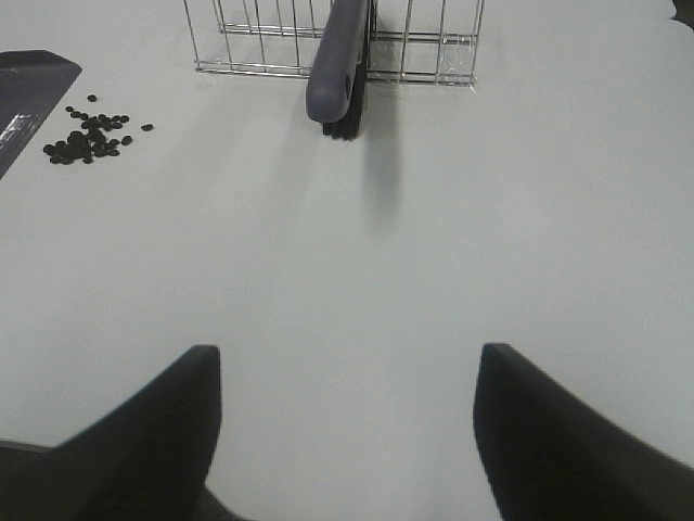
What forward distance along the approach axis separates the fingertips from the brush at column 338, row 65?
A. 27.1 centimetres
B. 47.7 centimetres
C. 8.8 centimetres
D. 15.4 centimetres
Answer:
A
